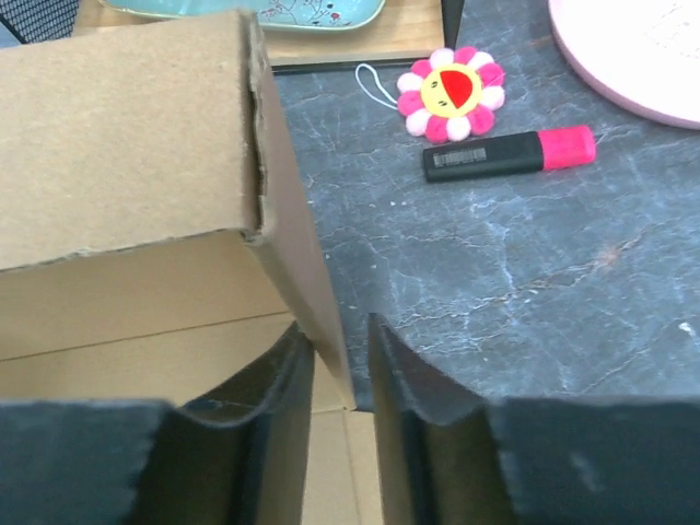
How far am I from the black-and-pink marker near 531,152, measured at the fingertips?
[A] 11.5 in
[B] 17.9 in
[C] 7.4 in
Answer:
[C] 7.4 in
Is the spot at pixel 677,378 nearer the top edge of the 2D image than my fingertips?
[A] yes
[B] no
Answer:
[B] no
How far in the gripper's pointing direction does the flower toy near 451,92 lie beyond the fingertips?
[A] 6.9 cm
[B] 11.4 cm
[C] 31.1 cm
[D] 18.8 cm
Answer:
[D] 18.8 cm
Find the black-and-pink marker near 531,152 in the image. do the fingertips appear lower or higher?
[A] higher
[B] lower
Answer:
[B] lower
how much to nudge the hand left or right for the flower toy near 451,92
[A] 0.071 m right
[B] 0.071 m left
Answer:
[A] 0.071 m right
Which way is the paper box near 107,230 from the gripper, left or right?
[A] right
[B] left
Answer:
[B] left
